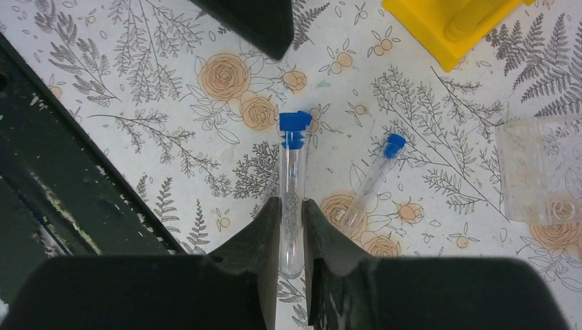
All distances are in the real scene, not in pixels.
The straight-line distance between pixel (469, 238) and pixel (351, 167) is 11.0 cm.
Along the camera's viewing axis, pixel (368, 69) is 24.1 cm out.
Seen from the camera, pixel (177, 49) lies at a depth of 24.2 cm.
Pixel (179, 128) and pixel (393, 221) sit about 18.6 cm from each other.
